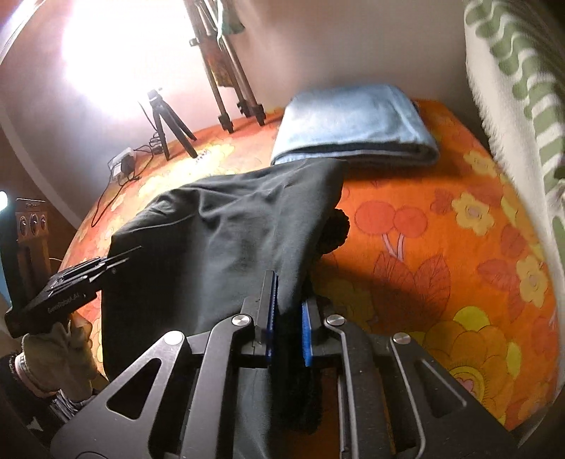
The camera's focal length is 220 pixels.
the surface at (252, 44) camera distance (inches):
14.6
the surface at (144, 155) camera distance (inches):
25.2
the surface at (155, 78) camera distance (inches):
16.7
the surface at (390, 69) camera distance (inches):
14.0
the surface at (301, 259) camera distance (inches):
4.1
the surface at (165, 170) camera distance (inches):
18.7
